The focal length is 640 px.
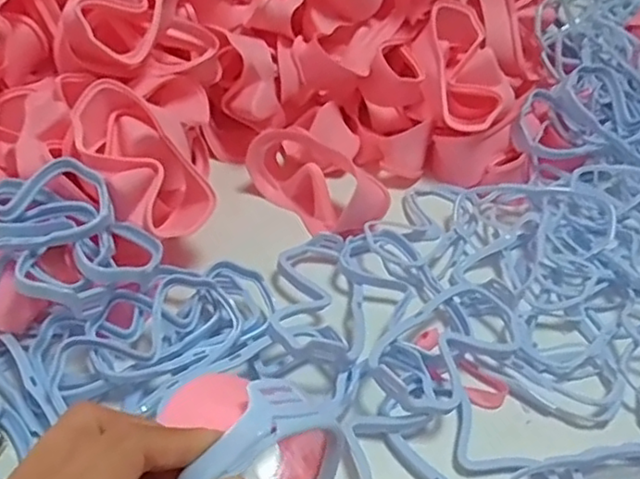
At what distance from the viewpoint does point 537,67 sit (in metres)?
0.752

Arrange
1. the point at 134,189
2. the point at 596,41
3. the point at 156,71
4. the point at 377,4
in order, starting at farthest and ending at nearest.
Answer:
the point at 596,41 > the point at 377,4 > the point at 156,71 > the point at 134,189

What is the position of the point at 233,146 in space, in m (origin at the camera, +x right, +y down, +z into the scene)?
(-0.096, -0.103, 0.727)

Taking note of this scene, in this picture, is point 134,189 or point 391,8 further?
point 391,8

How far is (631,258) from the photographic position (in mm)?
621

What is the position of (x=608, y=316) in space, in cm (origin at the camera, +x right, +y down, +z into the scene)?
(26.5, 7.1, 58.8)

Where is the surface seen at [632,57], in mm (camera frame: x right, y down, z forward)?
(382, -222, 807)

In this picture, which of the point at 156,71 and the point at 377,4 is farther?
the point at 377,4

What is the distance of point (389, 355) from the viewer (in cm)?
51.7

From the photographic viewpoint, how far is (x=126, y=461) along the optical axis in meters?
0.201

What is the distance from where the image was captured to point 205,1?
0.675 metres

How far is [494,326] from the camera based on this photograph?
0.575 metres

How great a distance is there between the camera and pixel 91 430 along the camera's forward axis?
217 millimetres

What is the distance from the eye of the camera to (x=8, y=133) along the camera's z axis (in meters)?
0.591

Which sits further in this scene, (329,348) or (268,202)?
(268,202)

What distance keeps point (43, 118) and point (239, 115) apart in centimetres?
19.6

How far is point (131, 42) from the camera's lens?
2.070 ft

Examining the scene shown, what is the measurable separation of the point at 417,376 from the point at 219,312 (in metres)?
0.170

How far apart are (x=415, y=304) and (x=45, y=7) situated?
0.469 meters

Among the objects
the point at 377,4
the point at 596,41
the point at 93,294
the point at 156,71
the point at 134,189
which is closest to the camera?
the point at 93,294

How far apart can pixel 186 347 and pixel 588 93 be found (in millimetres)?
507

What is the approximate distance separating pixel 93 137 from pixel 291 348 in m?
0.250

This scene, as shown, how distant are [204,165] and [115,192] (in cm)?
14.8
